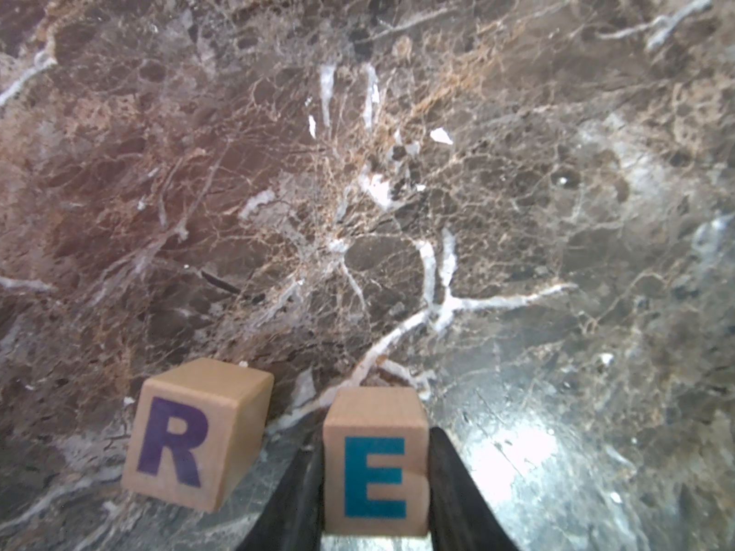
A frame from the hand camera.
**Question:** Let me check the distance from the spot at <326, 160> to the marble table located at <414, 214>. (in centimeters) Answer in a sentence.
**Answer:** The direct distance between the spot at <326, 160> and the marble table located at <414, 214> works out to 3.9 cm.

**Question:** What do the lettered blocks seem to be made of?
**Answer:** They seem to be made of light-coloured wood.

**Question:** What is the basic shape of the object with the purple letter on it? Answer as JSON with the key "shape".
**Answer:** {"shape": "cube"}

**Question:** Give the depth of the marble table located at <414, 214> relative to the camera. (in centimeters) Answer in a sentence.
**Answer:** The marble table located at <414, 214> has a depth from the camera of 11.5 cm.

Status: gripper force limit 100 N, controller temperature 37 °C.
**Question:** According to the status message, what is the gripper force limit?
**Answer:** 100 N

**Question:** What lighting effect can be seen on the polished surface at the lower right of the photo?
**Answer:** A bright, glary reflection

